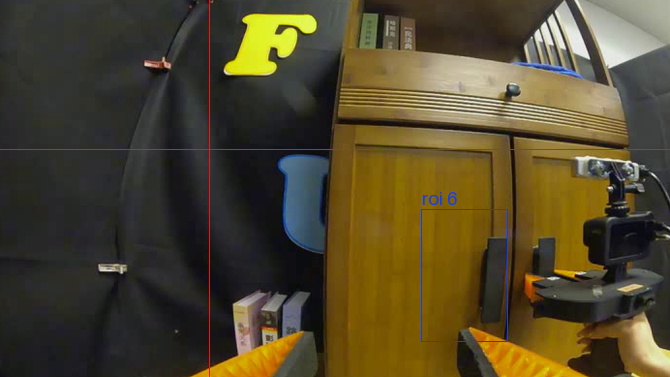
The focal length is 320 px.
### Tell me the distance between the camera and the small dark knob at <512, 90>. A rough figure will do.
Roughly 42 centimeters.

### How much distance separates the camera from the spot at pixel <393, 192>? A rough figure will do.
Looks like 45 centimeters.

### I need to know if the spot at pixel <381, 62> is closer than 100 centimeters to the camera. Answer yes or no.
Yes

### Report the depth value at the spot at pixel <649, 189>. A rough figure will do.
Somewhere near 74 centimeters.

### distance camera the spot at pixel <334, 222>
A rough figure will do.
Roughly 44 centimeters from the viewpoint.

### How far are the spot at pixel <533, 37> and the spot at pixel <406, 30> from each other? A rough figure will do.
approx 49 centimeters

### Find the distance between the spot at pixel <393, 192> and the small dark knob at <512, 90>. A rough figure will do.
I'd say 28 centimeters.

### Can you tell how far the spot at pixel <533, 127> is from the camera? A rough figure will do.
43 centimeters.

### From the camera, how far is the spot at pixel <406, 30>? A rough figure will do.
Somewhere near 74 centimeters.

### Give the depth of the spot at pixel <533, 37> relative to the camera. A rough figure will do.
79 centimeters or so.

